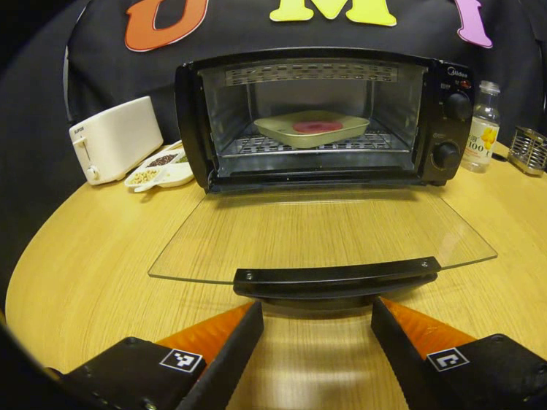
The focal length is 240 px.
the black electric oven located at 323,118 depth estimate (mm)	336
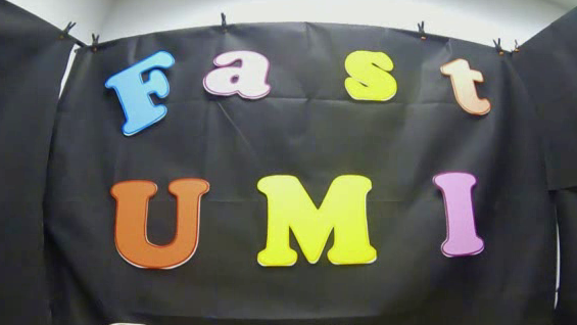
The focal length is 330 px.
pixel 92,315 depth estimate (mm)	772
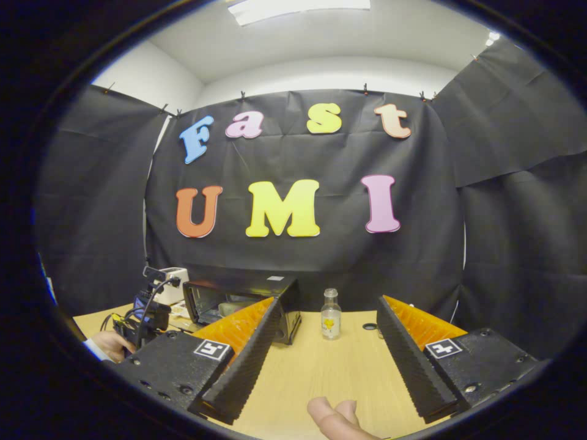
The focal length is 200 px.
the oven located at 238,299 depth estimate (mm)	586
